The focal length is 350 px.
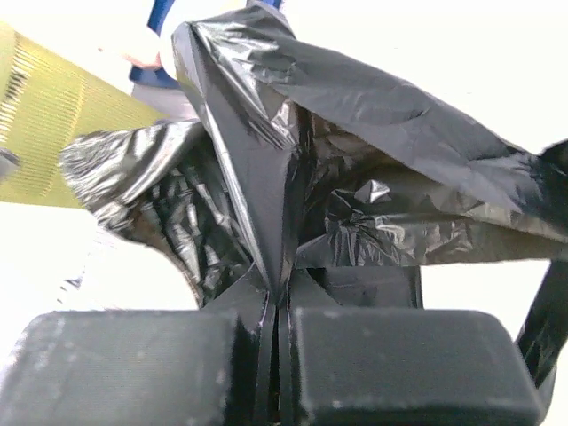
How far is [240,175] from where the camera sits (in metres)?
0.103

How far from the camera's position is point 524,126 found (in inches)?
14.31

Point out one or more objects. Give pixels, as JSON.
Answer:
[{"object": "bag", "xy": [133, 169]}, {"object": "film", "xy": [355, 177]}]

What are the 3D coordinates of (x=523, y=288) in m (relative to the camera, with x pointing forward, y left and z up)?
(0.342, -0.237, -0.076)

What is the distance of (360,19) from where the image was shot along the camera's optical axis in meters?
0.491

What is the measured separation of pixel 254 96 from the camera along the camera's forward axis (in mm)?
112

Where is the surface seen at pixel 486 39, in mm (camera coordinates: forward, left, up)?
(397, -233, 200)

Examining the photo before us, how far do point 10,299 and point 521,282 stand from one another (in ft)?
3.009

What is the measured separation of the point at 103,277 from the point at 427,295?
63.9 cm

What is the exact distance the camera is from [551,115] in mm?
352

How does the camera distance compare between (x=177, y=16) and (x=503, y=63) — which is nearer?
(x=503, y=63)

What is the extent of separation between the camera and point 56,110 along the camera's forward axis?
46.0cm

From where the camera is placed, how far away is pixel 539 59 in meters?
0.366

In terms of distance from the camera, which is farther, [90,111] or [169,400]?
[90,111]

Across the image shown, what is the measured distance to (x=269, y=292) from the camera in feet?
0.299

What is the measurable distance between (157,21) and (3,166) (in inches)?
25.87

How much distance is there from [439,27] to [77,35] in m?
0.725

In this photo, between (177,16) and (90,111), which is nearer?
(90,111)
